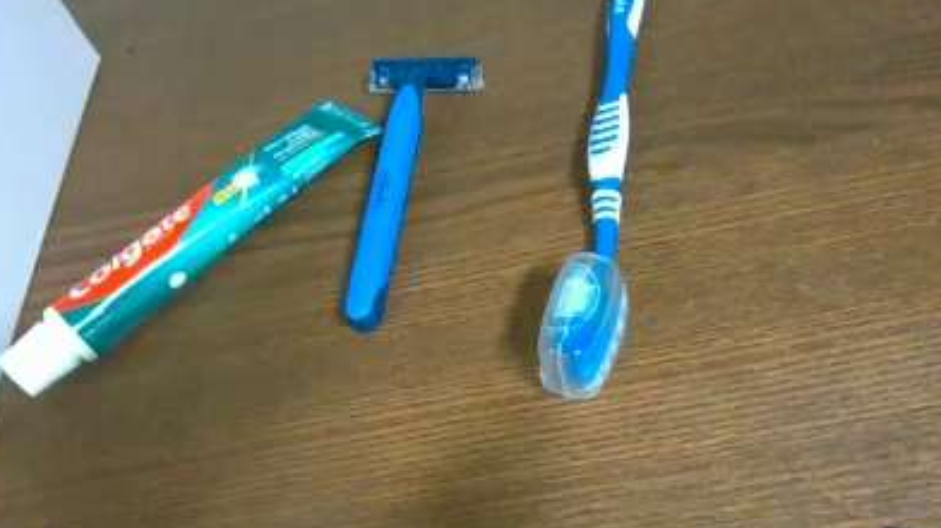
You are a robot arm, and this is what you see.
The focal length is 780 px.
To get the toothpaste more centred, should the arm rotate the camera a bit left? Yes.
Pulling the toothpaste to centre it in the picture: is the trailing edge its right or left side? Left.
